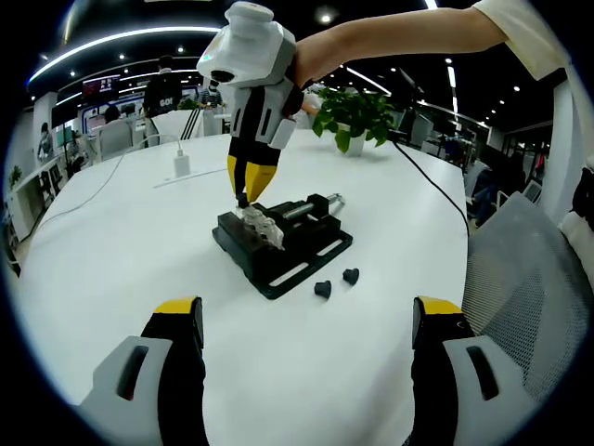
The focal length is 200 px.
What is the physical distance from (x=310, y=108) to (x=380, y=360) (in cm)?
161.0

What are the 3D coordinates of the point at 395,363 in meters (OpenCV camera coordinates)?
(0.080, 0.128, 0.121)

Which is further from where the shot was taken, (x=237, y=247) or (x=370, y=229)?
(x=370, y=229)

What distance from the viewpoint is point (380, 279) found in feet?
0.694

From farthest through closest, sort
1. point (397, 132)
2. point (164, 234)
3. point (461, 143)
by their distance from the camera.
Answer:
point (461, 143)
point (397, 132)
point (164, 234)

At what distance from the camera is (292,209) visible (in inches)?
10.05

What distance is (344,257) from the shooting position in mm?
240

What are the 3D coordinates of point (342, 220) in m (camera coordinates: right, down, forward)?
(0.065, 0.007, 0.319)

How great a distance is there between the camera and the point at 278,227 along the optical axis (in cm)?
21.1

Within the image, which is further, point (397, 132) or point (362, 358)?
point (397, 132)

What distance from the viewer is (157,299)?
0.145 metres

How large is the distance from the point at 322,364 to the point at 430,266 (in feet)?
0.679

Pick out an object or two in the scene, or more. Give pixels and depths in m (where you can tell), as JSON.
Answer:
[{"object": "white charger", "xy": [181, 165], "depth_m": 0.393}, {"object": "vise", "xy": [306, 256], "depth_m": 0.228}, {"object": "potted plant", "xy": [353, 116], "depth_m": 0.656}, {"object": "grey mesh chair", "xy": [525, 289]}]

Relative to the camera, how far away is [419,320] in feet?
0.260

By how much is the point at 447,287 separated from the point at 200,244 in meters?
0.334

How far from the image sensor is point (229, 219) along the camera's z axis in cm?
21.0

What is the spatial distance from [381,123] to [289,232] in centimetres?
67.4

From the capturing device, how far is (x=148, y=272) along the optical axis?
0.555ft
